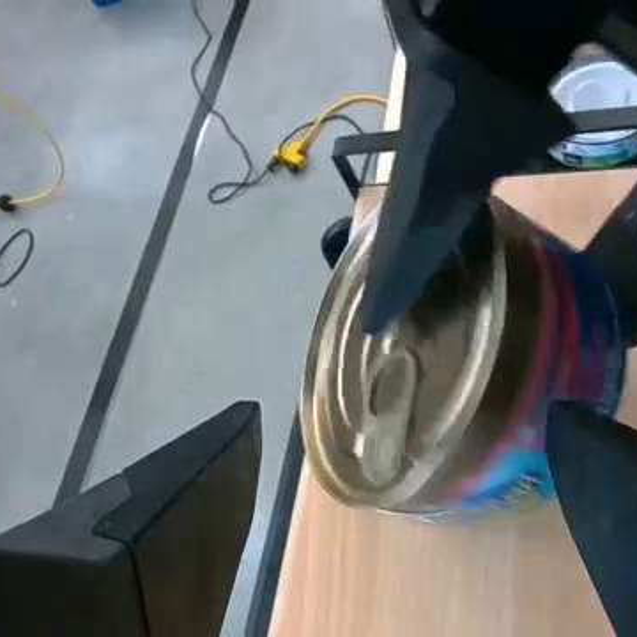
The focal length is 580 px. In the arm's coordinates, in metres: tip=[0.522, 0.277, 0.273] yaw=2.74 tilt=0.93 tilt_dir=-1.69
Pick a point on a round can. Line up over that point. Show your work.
Round can: at (429, 395)
Where the gripper would land: (432, 454)
Gap right in the image ~ 0.000 m
Gap up in the image ~ 0.013 m
Image right, in the arm's axes = (cos(yaw), sin(yaw)) = (cos(2.74), sin(2.74)) = (-0.920, 0.391)
Image up, in the arm's axes = (-sin(yaw), cos(yaw)) = (-0.391, -0.920)
Move = gap right * image right + gap up * image up = 0.000 * (-0.920, 0.391) + 0.013 * (-0.391, -0.920) = (-0.005, -0.012) m
Target = tip + move = (0.522, 0.277) + (-0.005, -0.012) = (0.517, 0.265) m
Length of the move = sqrt((-0.005)**2 + (-0.012)**2) = 0.013 m
Lined up before the move (within 0.02 m)? 0.013 < 0.02, so yes
